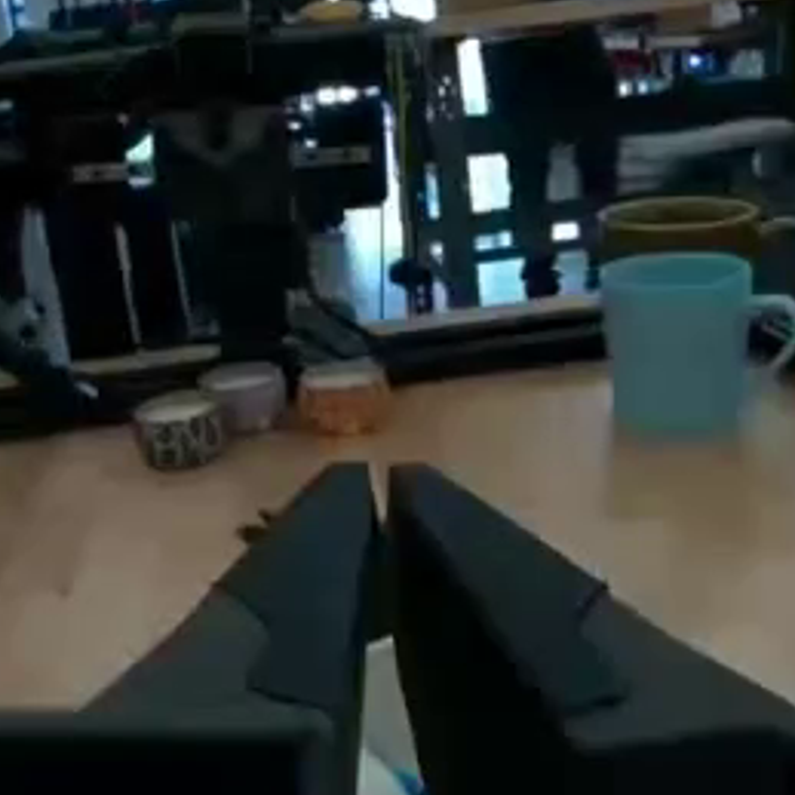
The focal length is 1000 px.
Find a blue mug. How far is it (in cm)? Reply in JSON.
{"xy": [682, 305], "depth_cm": 58.3}
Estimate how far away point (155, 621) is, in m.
0.47
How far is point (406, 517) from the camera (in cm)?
9.1
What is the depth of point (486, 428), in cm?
65.5
